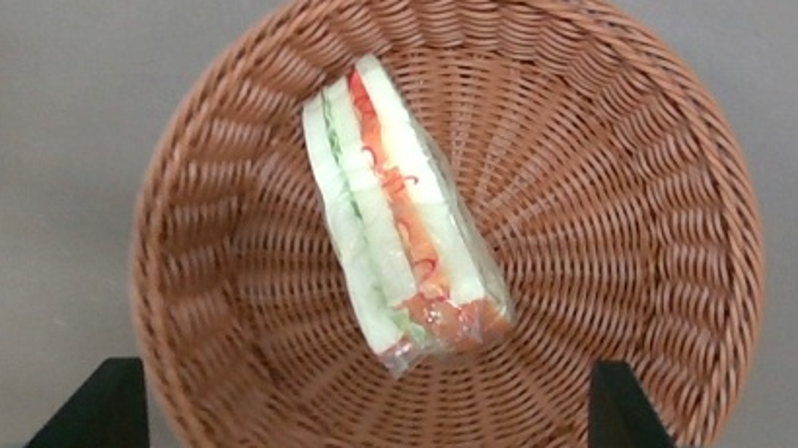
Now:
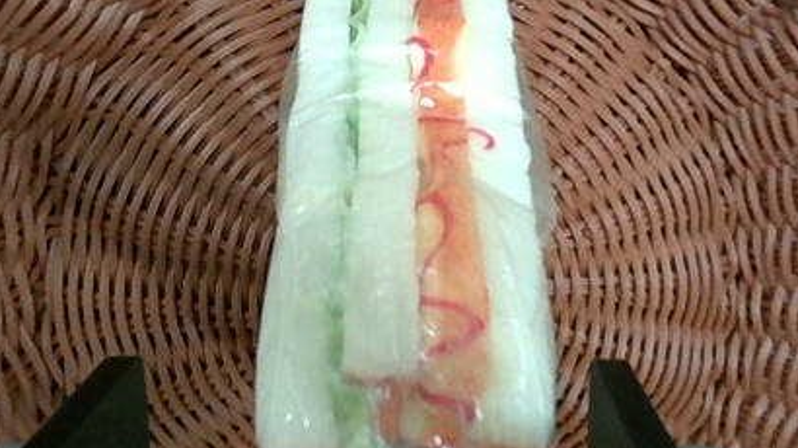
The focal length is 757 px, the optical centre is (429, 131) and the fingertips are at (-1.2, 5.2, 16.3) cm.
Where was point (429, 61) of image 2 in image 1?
[374, 155]
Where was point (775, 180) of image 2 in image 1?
[651, 152]
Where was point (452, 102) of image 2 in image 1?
[392, 170]
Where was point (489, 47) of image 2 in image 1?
[398, 133]
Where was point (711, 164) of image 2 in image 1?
[616, 149]
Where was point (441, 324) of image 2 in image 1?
[422, 270]
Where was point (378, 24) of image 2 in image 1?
[345, 148]
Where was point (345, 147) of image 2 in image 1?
[354, 217]
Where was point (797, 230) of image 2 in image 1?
[672, 177]
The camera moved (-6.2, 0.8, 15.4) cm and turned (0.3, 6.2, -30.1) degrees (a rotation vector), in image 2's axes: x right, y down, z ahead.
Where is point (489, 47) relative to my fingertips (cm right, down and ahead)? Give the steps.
Same point in image 1: (398, 133)
Lens distortion: small
Without the rotation = (398, 133) rotated by (-0.3, -6.2, 30.1) degrees = (321, 100)
Disparity in x = 321 − 489 = -168 px
Pixels from centre = 321 − 429 = -108 px
Depth = (focal length × move right − pixels from centre × move ahead) ÷ disparity = (757 × (-6.2) − (-108) × 15.4) ÷ (-168) = (-4693.4 − (-1663.2)) ÷ (-168) = -3030.2 ÷ (-168) = 18.0 cm
Right of the camera = (x − centre x) × depth ÷ focal length = (489 − 429) × 18.0 ÷ 757 = 1.4 cm
Down from the camera = (y − centre y) × depth ÷ focal length = (47 − 131) × 18.0 ÷ 757 = -2.0 cm
From the fingertips = (right, down, depth) − fingertips = (1.4, -2.0, 18.0) − (-1.2, 5.2, 16.3) = (2.6, -7.2, 1.7) cm
Would the fingertips close on that exact spot? no
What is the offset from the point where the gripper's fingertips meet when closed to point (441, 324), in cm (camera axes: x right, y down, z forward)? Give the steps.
Same point in image 1: (422, 270)
Lens distortion: small
Without the rotation = (422, 270) rotated by (-0.3, -6.2, 30.1) degrees = (272, 232)
Disparity in x = 272 − 441 = -169 px
Pixels from centre = 272 − 429 = -157 px
Depth = (focal length × move right − pixels from centre × move ahead) ÷ disparity = (757 × (-6.2) − (-157) × 15.4) ÷ (-169) = (-4693.4 − (-2417.8)) ÷ (-169) = -2275.6 ÷ (-169) = 13.5 cm
Right of the camera = (x − centre x) × depth ÷ focal length = (441 − 429) × 13.5 ÷ 757 = 0.2 cm
Down from the camera = (y − centre y) × depth ÷ focal length = (324 − 131) × 13.5 ÷ 757 = 3.4 cm
From the fingertips = (right, down, depth) − fingertips = (0.2, 3.4, 13.5) − (-1.2, 5.2, 16.3) = (1.4, -1.8, -2.8) cm
Would the fingertips close on that exact spot? no
